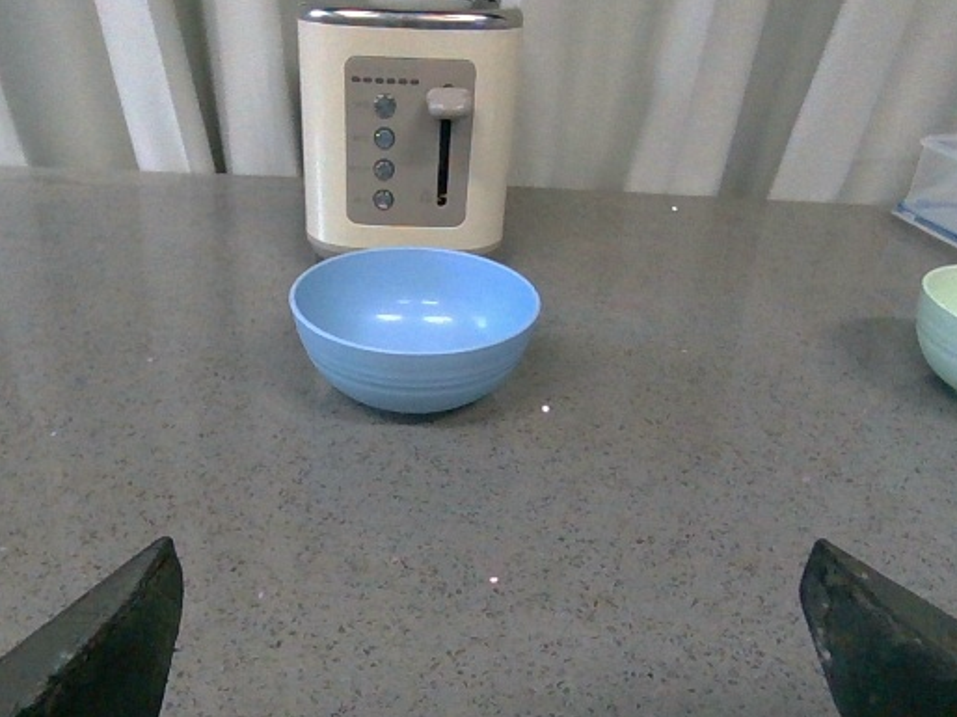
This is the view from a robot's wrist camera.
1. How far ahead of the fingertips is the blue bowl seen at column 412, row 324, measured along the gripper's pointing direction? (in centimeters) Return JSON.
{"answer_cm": 35.4}
